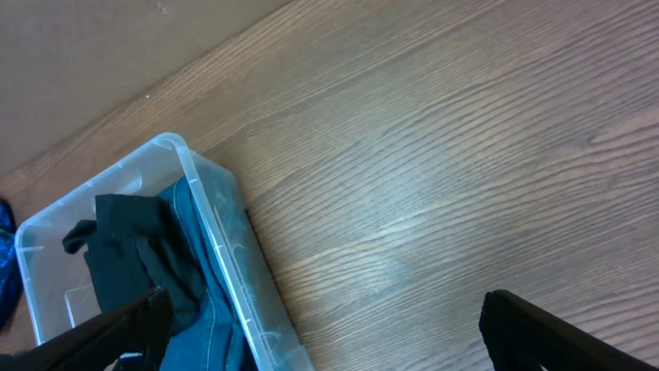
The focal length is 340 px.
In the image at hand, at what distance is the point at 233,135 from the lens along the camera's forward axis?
52.1 cm

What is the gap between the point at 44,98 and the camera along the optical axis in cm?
52.0

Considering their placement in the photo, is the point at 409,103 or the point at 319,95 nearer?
the point at 409,103

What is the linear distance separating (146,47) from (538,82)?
0.552 metres

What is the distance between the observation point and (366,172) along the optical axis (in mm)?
455

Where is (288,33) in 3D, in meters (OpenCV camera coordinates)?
(-0.059, -0.234, 0.518)

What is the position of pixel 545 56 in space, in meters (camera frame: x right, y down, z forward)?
(0.272, -0.159, 0.411)

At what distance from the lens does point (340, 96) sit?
1.575ft

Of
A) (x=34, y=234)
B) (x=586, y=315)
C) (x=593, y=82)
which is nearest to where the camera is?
(x=586, y=315)

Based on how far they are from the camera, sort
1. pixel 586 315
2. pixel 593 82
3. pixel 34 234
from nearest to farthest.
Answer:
1. pixel 586 315
2. pixel 593 82
3. pixel 34 234

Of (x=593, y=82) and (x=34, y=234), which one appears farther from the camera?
(x=34, y=234)

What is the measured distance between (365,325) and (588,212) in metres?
0.294

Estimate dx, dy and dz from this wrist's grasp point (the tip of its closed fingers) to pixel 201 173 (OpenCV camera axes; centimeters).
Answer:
(-14.8, -4.7, 29.9)

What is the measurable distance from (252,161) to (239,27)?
22.2cm

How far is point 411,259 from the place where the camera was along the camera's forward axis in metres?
0.423

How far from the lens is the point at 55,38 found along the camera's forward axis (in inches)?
17.37

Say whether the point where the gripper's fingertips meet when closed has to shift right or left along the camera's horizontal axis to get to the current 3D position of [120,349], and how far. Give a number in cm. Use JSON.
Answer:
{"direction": "left", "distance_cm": 4.5}

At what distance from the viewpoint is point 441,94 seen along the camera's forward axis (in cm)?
44.1

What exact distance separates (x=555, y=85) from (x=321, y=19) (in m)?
0.330

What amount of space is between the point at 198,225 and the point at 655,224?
0.516 metres

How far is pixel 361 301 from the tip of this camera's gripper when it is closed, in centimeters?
36.1

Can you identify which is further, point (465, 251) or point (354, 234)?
point (354, 234)

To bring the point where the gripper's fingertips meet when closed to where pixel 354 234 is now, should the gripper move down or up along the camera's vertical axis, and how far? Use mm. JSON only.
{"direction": "down", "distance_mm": 32}

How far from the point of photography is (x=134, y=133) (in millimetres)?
577

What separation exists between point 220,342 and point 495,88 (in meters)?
0.466

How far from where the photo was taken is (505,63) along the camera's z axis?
423 mm

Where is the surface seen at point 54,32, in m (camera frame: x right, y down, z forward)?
(-0.357, -0.198, 0.434)
